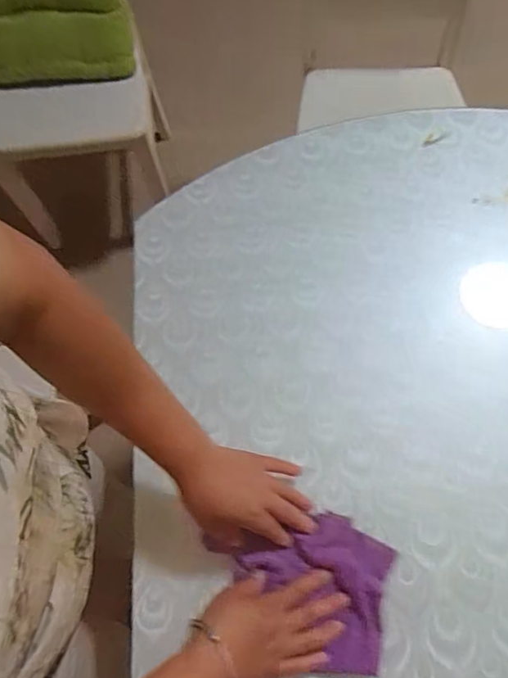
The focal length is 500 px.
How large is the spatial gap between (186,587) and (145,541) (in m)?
0.07

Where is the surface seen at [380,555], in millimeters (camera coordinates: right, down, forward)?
(137, 232, 516)

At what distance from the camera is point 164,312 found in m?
0.69

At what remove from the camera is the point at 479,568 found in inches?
20.30

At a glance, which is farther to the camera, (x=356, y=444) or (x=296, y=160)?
(x=296, y=160)

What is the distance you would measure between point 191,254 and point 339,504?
0.39 meters

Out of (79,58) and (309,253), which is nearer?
(309,253)

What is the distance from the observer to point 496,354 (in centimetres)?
60.9

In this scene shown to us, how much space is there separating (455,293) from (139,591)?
0.53 meters

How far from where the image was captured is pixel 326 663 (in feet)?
1.60

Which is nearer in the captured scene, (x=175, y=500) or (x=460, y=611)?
(x=460, y=611)

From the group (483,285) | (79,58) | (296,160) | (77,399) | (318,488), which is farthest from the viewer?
(79,58)

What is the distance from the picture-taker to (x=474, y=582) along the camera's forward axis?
0.51m

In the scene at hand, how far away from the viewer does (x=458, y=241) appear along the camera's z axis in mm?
695

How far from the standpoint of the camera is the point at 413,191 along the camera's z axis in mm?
723

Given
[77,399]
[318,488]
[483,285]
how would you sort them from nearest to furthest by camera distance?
[77,399]
[318,488]
[483,285]

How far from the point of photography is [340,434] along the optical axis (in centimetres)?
59.3

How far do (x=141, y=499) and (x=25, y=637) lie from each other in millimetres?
240

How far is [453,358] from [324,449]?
0.664 feet

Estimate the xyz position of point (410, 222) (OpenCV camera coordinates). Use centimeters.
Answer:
(22.8, -16.5, 71.1)

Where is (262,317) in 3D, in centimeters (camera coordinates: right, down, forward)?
(1.5, -2.7, 67.4)

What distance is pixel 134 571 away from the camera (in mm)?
557

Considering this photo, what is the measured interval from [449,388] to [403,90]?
1.06m
